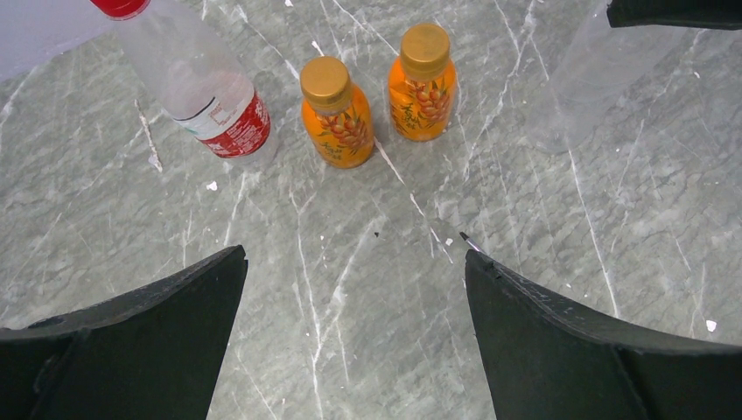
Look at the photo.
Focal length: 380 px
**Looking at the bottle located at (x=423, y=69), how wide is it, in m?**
Roughly 0.06 m

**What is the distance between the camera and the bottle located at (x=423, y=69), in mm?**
Roughly 306 mm

